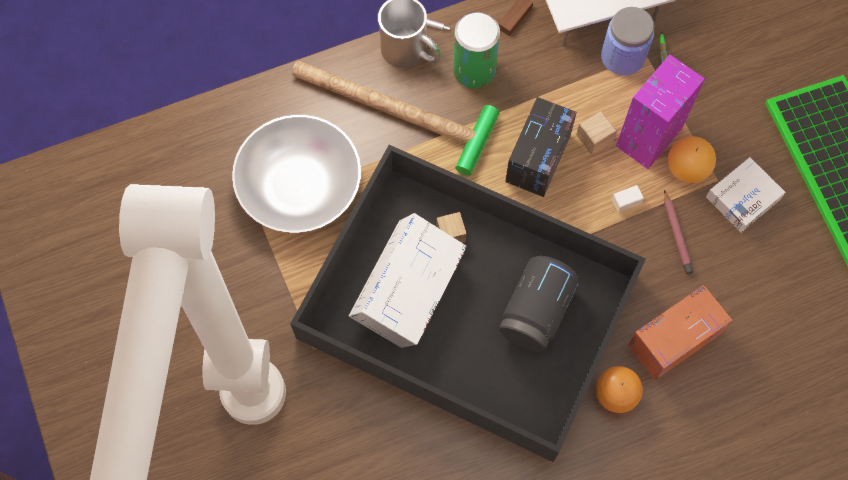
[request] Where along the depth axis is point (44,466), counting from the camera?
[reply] approx. 2.39 m
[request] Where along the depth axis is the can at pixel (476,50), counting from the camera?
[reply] approx. 1.68 m
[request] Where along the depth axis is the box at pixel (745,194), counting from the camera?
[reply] approx. 1.70 m
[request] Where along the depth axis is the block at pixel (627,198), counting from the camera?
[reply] approx. 1.70 m
